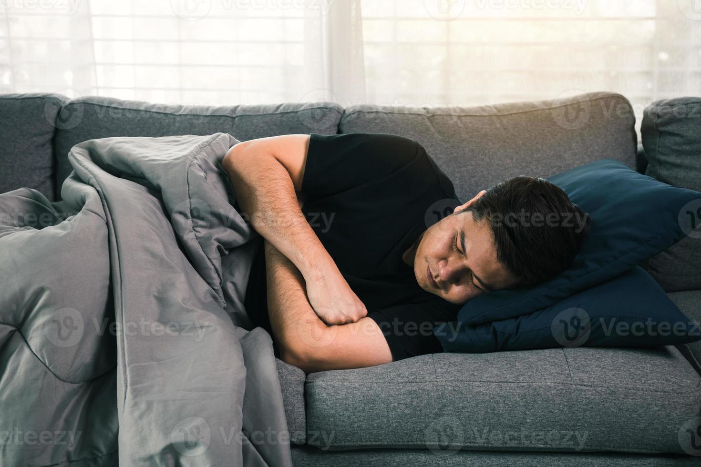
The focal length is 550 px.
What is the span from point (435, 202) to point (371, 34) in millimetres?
1199

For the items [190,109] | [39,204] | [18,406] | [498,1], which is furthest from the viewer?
[498,1]

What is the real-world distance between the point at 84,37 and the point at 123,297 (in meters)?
1.87

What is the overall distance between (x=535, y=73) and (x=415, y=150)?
119cm

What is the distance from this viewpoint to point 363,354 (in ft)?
4.01

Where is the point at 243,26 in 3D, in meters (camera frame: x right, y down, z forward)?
(-0.47, -0.91, 2.41)

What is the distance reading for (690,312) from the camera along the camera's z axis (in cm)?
148

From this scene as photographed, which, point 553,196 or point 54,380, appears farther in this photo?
point 553,196

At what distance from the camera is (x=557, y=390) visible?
109cm

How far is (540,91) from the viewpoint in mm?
2432

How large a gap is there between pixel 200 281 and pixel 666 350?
1057 mm

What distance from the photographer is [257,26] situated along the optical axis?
241 cm

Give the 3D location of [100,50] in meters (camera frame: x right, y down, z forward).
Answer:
(-1.11, -0.81, 2.45)

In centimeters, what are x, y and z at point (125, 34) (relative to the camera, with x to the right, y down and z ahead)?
(-99, -88, 243)

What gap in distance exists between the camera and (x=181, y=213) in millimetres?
1203

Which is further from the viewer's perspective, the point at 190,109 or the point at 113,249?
the point at 190,109

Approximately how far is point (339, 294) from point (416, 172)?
16.6 inches

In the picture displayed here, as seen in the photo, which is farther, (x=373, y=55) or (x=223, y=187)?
(x=373, y=55)

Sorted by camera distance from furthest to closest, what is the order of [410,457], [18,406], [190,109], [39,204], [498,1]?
[498,1]
[190,109]
[39,204]
[410,457]
[18,406]

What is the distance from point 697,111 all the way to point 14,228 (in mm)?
1910

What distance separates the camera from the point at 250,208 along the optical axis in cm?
138

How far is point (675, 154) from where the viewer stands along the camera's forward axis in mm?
1738

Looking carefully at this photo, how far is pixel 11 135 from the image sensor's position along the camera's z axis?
5.75ft
